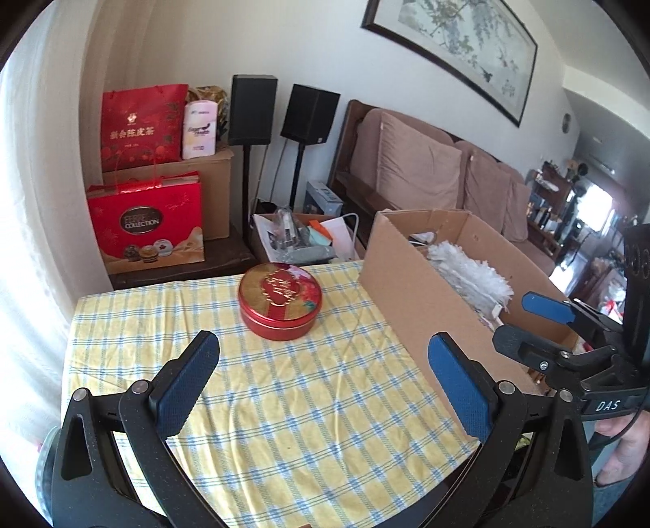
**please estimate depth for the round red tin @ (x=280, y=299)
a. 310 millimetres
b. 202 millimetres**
a.

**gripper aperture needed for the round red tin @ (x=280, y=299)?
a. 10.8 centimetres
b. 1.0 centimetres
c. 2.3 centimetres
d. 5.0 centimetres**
a.

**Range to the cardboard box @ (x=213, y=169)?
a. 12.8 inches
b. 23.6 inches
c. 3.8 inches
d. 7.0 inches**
b.

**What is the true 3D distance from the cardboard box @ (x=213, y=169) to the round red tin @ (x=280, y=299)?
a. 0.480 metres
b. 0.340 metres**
a.

